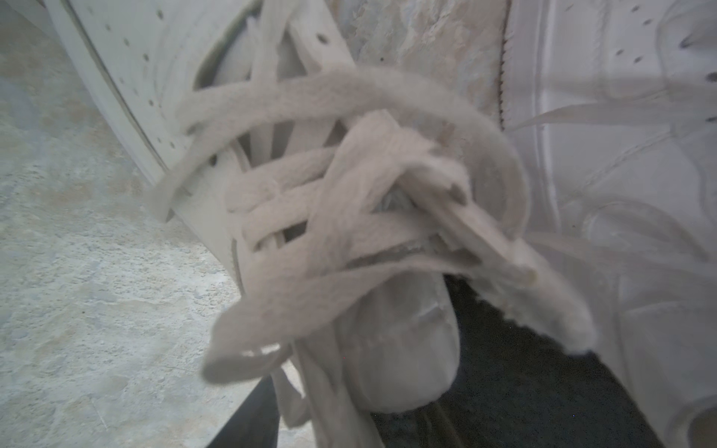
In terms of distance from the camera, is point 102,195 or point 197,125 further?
point 102,195

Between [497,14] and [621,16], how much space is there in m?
0.05

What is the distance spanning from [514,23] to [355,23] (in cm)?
8.7

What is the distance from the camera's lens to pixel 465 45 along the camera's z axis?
0.447ft

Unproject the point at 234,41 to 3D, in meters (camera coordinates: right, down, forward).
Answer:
(-0.031, -0.050, 0.068)

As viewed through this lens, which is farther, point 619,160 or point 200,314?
point 200,314

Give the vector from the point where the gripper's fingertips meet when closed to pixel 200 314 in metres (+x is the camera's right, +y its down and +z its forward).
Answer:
(-0.086, -0.007, 0.050)

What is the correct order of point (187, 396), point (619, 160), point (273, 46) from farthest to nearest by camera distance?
point (187, 396) → point (619, 160) → point (273, 46)

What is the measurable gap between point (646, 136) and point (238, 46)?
0.15 m

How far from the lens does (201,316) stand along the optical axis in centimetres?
14.6

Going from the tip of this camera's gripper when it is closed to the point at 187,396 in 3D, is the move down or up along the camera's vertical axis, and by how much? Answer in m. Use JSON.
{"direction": "down", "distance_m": 0.043}

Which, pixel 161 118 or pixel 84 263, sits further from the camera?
pixel 84 263

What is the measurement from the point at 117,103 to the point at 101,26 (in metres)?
0.02

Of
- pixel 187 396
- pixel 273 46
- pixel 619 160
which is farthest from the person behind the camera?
pixel 187 396

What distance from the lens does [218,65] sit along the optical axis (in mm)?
71

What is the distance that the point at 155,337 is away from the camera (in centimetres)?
14.4

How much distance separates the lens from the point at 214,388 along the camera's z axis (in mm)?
158

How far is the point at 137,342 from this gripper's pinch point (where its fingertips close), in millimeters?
129

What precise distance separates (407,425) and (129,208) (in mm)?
153

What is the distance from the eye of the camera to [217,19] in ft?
0.22

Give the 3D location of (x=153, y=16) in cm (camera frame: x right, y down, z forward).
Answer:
(-5.7, -6.0, 7.3)

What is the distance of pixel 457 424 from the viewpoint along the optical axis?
65 millimetres

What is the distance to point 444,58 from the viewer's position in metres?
0.14

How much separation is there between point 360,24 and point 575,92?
10.7 centimetres

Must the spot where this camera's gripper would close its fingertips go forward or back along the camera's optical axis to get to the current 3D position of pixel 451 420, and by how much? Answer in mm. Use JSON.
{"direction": "back", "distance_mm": 29}

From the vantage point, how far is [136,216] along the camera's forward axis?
0.13 m

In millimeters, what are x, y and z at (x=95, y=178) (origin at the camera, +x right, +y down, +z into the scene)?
(-121, -26, 121)
